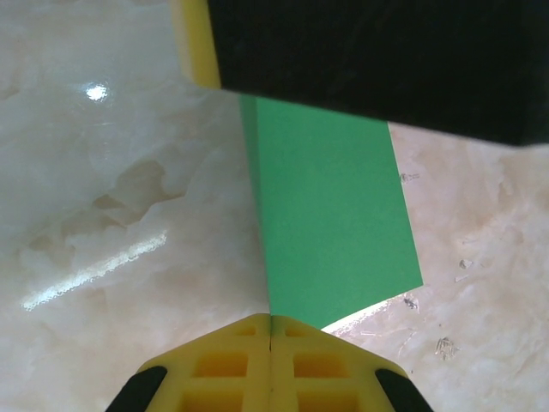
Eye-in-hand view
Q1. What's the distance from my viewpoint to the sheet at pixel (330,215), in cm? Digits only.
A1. 20.0

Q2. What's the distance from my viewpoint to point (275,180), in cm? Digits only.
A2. 19.3

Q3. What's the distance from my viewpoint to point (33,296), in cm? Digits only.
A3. 16.6

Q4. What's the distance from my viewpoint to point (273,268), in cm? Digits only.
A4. 19.1

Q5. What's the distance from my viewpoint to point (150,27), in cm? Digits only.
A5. 17.8

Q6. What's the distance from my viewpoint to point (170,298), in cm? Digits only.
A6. 18.1

